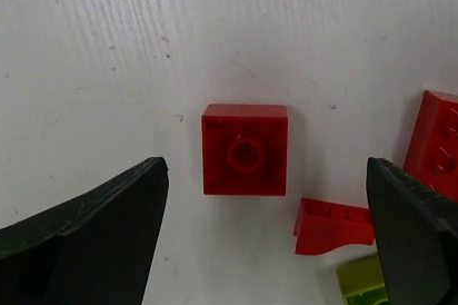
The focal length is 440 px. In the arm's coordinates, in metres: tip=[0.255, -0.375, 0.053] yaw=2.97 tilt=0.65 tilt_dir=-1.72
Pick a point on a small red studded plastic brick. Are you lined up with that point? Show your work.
Small red studded plastic brick: at (245, 136)
Going straight down, the gripper lands at: (266, 152)
Error right in the image ~ -0.008 m
Error up in the image ~ 0.007 m
Image right, in the arm's axes = (cos(yaw), sin(yaw)) = (cos(2.97), sin(2.97)) = (-0.985, 0.171)
Image up, in the arm's axes = (-sin(yaw), cos(yaw)) = (-0.171, -0.985)
Move = error right * image right + error up * image up = -0.008 * (-0.985, 0.171) + 0.007 * (-0.171, -0.985) = (0.007, -0.008) m
New position = tip + move = (0.255, -0.375) + (0.007, -0.008) = (0.262, -0.383) m
Distance to move = sqrt(0.007**2 + (-0.008)**2) = 0.011 m
Lined up (within 0.02 m)? 0.011 < 0.02, so yes
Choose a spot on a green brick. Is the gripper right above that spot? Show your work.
Green brick: at (360, 277)
Going straight down, the gripper lands at: (266, 152)
Error right in the image ~ 0.040 m
Error up in the image ~ -0.059 m
Image right, in the arm's axes = (cos(yaw), sin(yaw)) = (cos(2.97), sin(2.97)) = (-0.985, 0.171)
Image up, in the arm's axes = (-sin(yaw), cos(yaw)) = (-0.171, -0.985)
Move = error right * image right + error up * image up = 0.040 * (-0.985, 0.171) + (-0.059) * (-0.171, -0.985) = (-0.029, 0.065) m
New position = tip + move = (0.255, -0.375) + (-0.029, 0.065) = (0.226, -0.310) m
Distance to move = sqrt((-0.029)**2 + 0.065**2) = 0.071 m
Lined up (within 0.02 m)? 0.071 >= 0.02, so no
